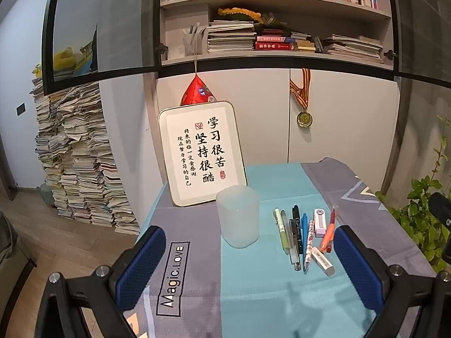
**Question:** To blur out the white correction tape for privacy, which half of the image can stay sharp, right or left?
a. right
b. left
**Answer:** b. left

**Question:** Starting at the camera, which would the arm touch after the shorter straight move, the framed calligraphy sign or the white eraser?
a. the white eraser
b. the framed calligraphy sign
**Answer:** a. the white eraser

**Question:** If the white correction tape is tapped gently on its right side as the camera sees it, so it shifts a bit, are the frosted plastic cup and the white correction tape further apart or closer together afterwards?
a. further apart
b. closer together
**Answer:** b. closer together

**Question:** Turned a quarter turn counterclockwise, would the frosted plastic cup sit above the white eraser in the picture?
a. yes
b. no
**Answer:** b. no

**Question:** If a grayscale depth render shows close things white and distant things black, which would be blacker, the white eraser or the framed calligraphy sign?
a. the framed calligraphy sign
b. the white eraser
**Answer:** a. the framed calligraphy sign

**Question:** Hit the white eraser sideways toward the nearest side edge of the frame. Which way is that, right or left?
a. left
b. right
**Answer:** b. right

